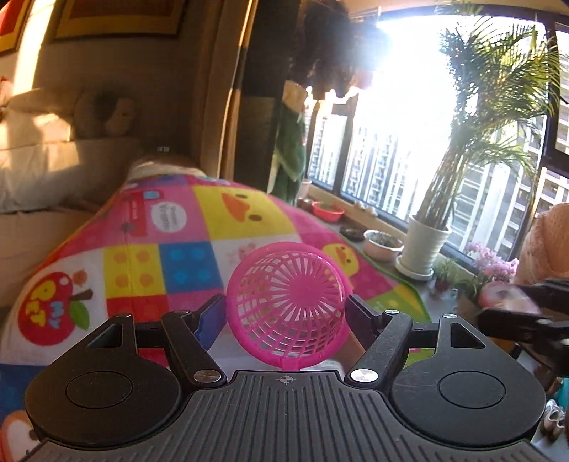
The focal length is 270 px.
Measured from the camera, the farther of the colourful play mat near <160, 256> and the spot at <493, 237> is the spot at <493, 237>.
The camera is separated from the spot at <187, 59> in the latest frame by 1.01m.
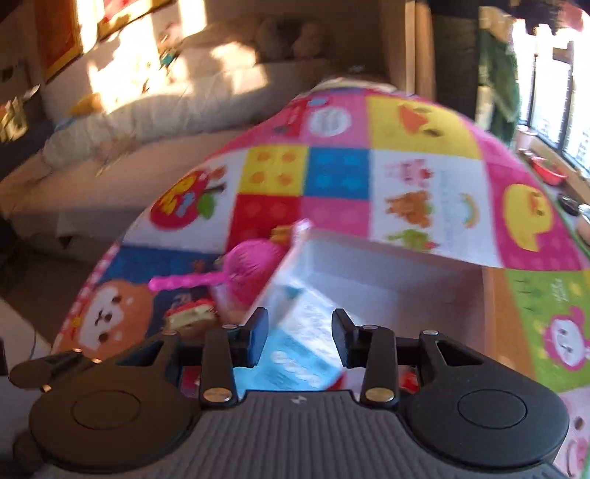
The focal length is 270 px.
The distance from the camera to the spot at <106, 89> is 1.22m.
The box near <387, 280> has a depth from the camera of 0.29m.
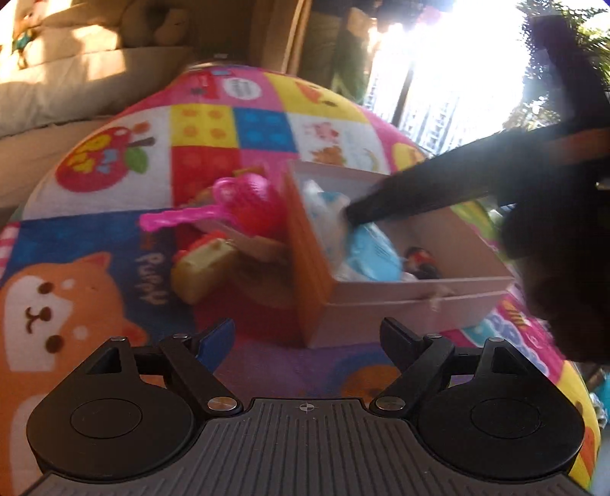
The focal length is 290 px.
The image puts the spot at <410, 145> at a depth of 0.60m.
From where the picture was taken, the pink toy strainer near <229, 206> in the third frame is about 0.25m away.
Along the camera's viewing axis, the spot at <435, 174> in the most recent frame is 0.12m out.
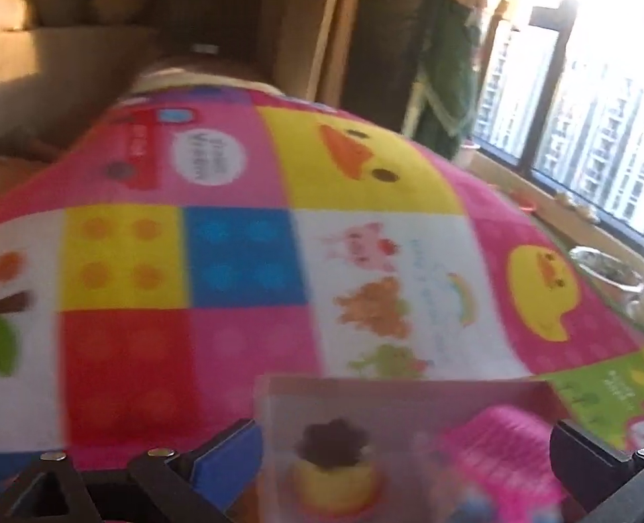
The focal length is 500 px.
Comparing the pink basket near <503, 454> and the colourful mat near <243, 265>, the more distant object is the colourful mat.
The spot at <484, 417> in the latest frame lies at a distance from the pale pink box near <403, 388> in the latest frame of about 0.05m.
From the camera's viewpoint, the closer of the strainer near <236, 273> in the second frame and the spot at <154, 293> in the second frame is the strainer near <236, 273> in the second frame.
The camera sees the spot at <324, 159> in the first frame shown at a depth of 3.03m.
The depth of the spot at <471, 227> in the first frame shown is 1.70m.
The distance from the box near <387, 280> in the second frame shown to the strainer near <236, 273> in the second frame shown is 0.16m.
